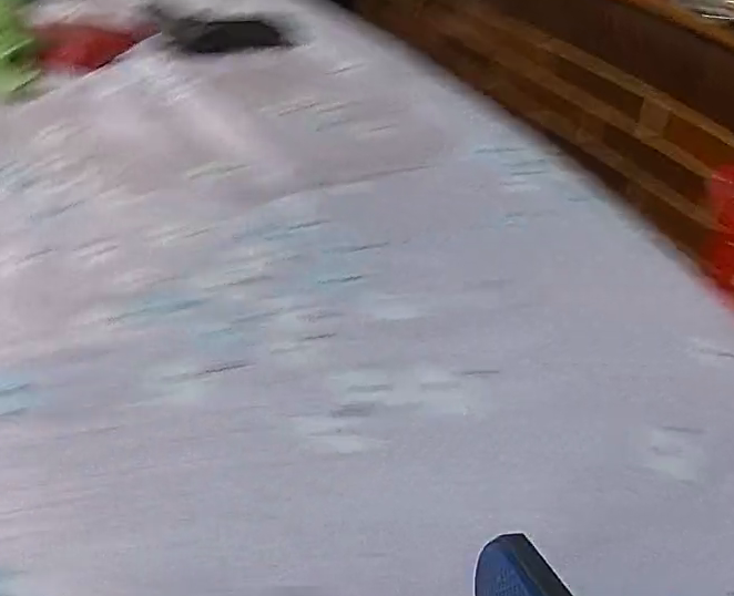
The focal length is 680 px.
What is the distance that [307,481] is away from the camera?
21.1cm

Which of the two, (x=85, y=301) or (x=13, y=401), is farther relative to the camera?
(x=85, y=301)

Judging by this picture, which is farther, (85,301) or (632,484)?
(85,301)

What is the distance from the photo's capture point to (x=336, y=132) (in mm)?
442

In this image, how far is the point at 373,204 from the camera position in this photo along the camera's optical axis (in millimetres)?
365

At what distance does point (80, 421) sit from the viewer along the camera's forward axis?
0.701ft

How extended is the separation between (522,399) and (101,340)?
16.5 centimetres

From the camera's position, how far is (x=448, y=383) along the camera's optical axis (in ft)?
0.852

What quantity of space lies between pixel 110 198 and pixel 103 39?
0.262 metres

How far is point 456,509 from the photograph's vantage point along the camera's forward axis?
0.696 ft

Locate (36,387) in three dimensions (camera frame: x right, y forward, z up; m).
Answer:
(-0.118, 0.222, -0.032)

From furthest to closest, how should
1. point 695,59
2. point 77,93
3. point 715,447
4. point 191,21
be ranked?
point 695,59 > point 191,21 > point 77,93 > point 715,447

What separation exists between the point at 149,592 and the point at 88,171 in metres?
0.264

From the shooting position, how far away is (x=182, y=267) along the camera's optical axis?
11.64 inches

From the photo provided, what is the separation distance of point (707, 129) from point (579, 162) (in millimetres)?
223

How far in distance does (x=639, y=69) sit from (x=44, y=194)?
733mm

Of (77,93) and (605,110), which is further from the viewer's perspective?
(605,110)

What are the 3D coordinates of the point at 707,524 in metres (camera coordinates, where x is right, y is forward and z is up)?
(0.130, 0.220, -0.078)

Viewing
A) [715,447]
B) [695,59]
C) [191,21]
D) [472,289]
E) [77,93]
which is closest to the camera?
[715,447]

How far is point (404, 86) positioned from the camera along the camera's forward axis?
0.529 m

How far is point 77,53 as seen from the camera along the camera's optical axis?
1.637 ft

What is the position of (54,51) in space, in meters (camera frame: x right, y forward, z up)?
(-0.249, 0.500, 0.212)

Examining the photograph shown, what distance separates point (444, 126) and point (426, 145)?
0.130ft
